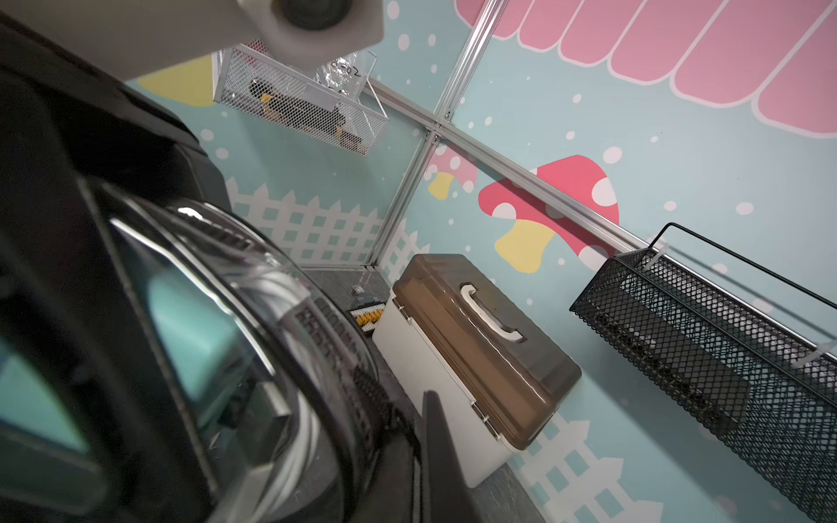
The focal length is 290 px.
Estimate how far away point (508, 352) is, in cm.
43.6
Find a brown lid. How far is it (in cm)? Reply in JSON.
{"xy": [512, 367], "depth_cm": 42.3}
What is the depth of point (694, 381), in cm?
28.9
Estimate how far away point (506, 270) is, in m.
0.630
